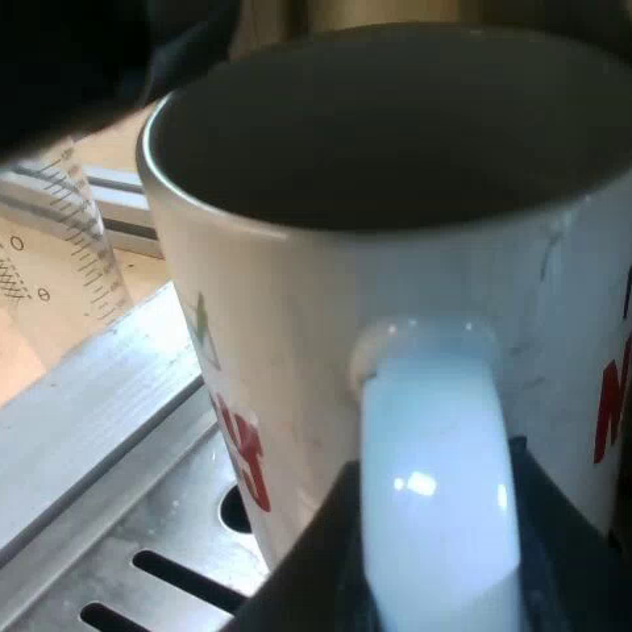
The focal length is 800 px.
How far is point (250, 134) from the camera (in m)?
0.15
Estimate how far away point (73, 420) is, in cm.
23.4
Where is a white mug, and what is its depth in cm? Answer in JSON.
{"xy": [402, 211], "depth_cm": 17.5}
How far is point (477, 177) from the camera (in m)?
0.17
